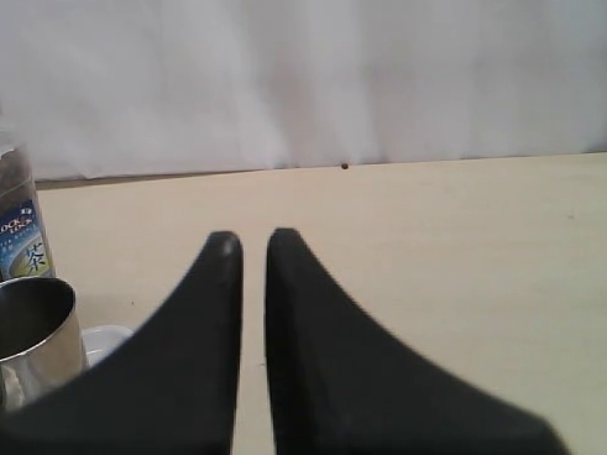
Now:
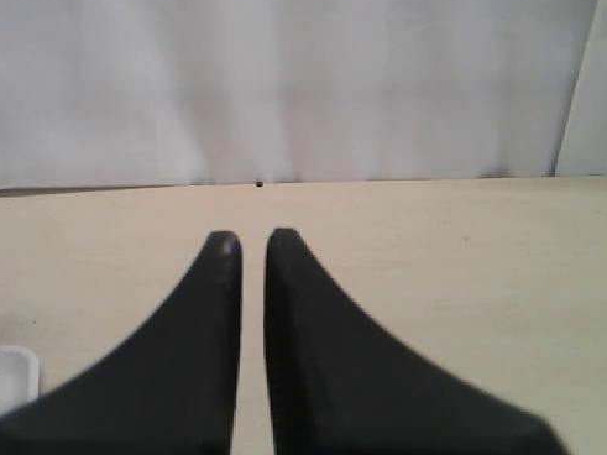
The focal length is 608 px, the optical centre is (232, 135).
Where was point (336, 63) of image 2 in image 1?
[422, 39]
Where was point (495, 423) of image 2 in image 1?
on the gripper
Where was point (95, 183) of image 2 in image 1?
[182, 170]
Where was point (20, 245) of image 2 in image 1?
[115, 230]
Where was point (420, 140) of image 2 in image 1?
[517, 115]
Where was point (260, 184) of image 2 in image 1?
[345, 166]
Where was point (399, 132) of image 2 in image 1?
[493, 108]
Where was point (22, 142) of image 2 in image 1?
[112, 132]
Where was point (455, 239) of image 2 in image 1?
[558, 218]
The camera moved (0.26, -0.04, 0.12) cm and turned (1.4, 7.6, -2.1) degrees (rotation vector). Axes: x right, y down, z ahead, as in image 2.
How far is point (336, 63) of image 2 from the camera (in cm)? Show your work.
In image 1: (422, 39)
Lens distortion: small
Without the rotation = (422, 39) rotated by (-1.4, -7.6, 2.1) degrees = (339, 62)
Shift in x = 339 − 336 = 3 px, too small to triangulate
Estimated depth ≈ 66.7 cm
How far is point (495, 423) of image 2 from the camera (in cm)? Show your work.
In image 1: it moves with the camera, so can't triangulate
Estimated depth ≈ 5.5 cm
